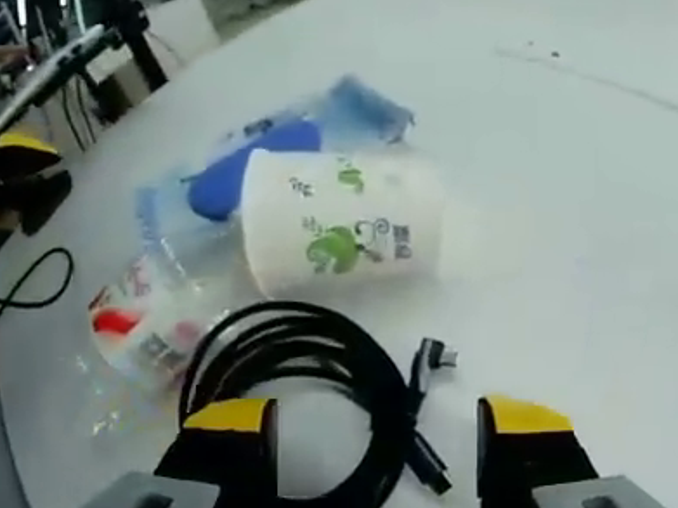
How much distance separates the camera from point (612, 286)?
14.5 cm

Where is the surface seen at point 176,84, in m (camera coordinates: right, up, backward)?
(-0.254, 0.253, -0.477)

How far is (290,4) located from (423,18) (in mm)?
4019

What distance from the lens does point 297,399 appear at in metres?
0.160

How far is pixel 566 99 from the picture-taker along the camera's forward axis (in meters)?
0.233

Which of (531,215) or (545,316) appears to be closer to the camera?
(545,316)

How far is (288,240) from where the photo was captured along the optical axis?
0.482 feet

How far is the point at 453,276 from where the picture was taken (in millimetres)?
176

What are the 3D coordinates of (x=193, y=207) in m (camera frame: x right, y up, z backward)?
(-0.108, 0.033, -0.256)

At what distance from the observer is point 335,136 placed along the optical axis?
24.8 centimetres

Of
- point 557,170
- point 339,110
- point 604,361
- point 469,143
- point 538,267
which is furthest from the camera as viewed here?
point 339,110

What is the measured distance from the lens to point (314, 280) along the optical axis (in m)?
0.157

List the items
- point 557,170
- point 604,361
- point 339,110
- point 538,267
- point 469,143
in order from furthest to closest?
point 339,110
point 469,143
point 557,170
point 538,267
point 604,361

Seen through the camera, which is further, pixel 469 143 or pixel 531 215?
pixel 469 143

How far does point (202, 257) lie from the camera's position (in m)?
0.224

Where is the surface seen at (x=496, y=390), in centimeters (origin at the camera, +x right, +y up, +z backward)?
(6.6, -5.9, -13.8)

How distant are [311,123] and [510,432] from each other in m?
0.248

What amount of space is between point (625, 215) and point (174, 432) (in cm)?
27.7

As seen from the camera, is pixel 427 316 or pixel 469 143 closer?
pixel 427 316

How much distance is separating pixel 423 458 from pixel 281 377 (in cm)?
7.7

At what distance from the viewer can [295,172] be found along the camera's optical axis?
0.499ft

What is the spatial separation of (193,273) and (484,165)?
0.195 m

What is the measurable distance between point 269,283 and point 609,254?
171 millimetres
